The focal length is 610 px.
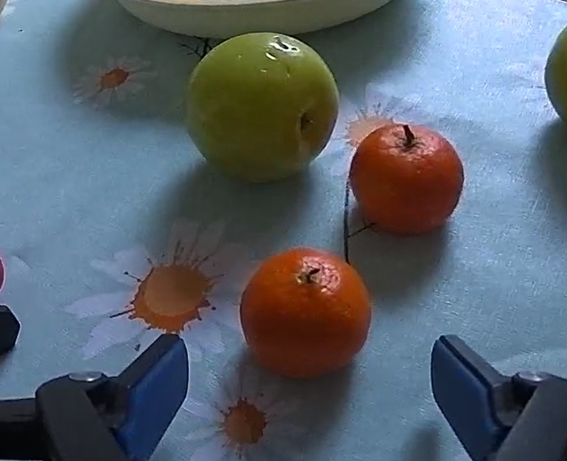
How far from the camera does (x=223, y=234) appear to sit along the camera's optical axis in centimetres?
21.4

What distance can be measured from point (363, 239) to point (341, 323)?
54mm

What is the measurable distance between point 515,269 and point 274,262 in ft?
0.274

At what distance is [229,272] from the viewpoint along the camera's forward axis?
203 millimetres

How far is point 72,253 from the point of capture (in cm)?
21.4

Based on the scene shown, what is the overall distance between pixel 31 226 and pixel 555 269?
194mm

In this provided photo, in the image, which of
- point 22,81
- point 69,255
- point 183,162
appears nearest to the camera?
point 69,255

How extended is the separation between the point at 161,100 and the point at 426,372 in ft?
0.552

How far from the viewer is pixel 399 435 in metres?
0.161

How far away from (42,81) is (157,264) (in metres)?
0.143

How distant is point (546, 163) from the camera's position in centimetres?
22.3

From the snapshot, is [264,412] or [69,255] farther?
[69,255]

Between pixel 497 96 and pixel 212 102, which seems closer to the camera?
pixel 212 102

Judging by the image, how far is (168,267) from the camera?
8.13 inches

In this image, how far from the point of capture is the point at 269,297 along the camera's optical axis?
164 millimetres

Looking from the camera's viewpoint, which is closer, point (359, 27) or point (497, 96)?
point (497, 96)

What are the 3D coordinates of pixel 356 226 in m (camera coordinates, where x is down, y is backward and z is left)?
(-0.002, -0.211, -0.025)

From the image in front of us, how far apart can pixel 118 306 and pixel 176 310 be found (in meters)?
0.021

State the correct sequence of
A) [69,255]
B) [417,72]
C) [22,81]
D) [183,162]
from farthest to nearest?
[22,81]
[417,72]
[183,162]
[69,255]

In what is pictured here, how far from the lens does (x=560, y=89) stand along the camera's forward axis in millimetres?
219

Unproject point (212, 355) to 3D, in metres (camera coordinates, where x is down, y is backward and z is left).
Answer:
(0.038, -0.183, 0.022)

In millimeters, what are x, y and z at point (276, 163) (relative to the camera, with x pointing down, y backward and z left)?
(-23, -204, 2)

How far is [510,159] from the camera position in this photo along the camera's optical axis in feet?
0.741
